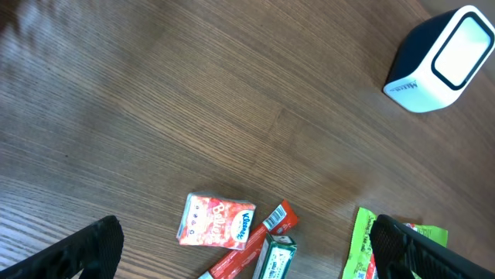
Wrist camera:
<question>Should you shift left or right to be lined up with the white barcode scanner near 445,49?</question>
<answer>right</answer>
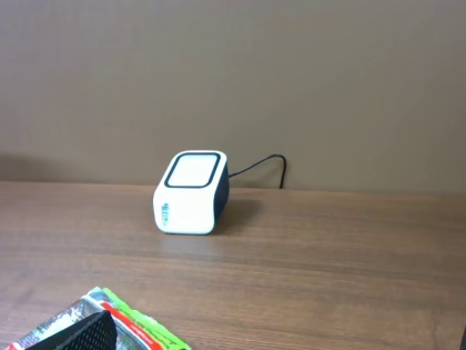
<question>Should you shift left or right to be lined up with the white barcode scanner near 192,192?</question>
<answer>left</answer>
